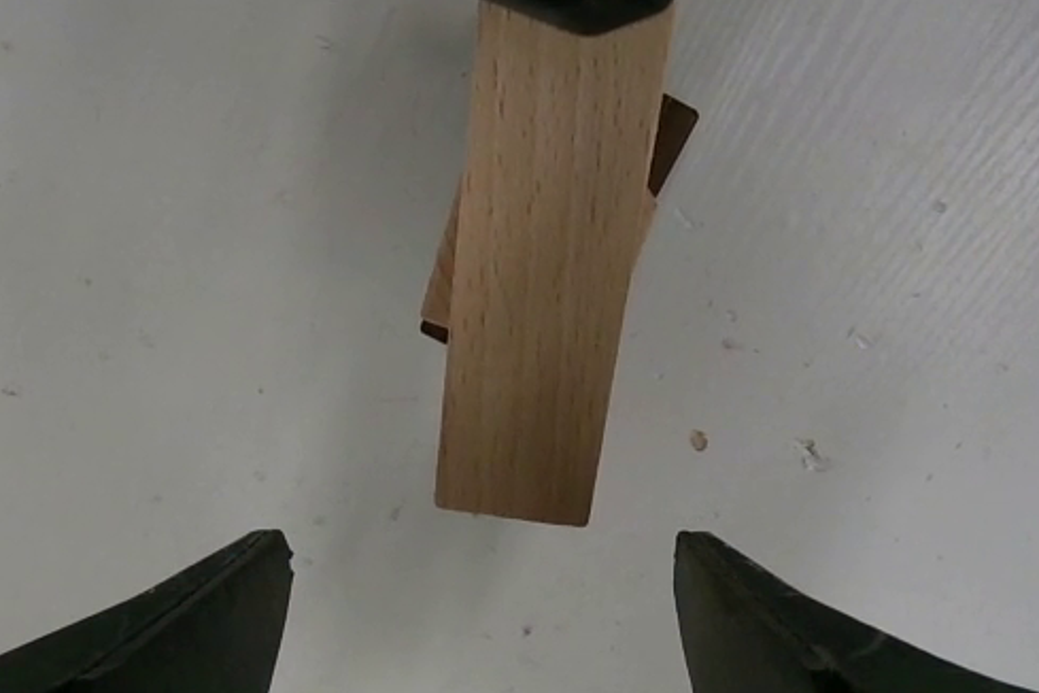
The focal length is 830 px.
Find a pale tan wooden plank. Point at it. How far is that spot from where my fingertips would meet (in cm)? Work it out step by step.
Where the fingertips would meet: pixel (474, 549), depth ~ 14.9 cm
Pale tan wooden plank: pixel (566, 105), depth ~ 10.6 cm
Forward = object depth - fingertip depth = 10.6 - 14.9 = -4.3 cm
Right of the fingertips ~ 1.3 cm
Down from the fingertips ~ -6.1 cm
Distance = sqrt(forward**2 + right**2 + down**2) = sqrt((-4.3)**2 + 1.3**2 + (-6.1)**2) = 7.6 cm
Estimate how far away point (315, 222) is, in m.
0.187
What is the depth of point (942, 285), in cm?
18.2
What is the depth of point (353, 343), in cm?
19.7
